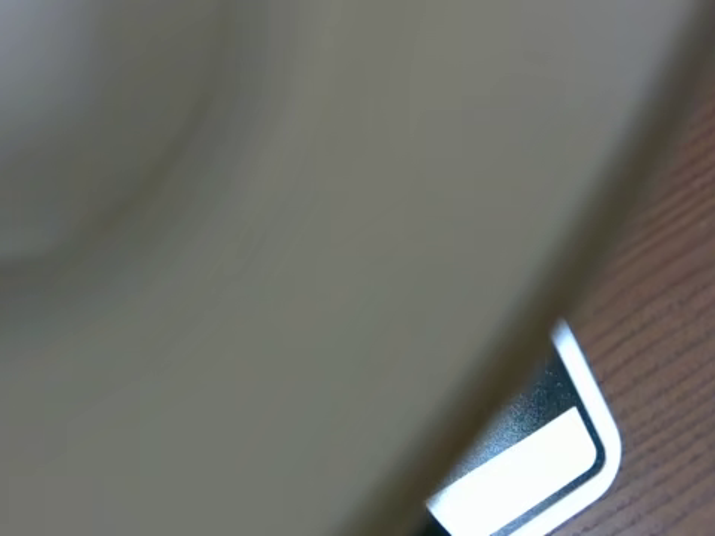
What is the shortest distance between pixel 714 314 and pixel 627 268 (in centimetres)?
2.7

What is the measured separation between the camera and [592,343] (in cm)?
12.8

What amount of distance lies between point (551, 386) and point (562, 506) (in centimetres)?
2.8

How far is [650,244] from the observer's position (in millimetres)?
132

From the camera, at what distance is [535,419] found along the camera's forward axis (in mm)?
106

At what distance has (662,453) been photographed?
128 millimetres

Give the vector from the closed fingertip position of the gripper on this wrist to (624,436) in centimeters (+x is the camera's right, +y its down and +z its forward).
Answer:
(7.4, 1.0, 3.2)

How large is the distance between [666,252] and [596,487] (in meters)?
0.07

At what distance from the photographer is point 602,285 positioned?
5.09 inches

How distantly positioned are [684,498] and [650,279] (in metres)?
0.06

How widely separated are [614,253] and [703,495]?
0.218 ft

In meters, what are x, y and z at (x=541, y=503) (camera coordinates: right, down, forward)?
(0.040, 0.052, 0.108)

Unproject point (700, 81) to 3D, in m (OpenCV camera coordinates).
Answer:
(0.095, -0.052, 0.138)

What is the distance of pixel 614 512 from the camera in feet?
0.41

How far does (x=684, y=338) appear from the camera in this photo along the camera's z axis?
0.431 feet

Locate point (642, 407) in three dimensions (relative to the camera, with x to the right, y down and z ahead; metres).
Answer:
(0.074, 0.036, 0.128)

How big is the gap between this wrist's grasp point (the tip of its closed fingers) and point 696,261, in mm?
110

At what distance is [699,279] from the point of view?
0.13 m

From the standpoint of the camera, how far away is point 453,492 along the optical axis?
10.4 centimetres

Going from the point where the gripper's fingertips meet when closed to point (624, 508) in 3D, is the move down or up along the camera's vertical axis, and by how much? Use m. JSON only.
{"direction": "down", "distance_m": 0.028}

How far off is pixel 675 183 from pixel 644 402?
59mm
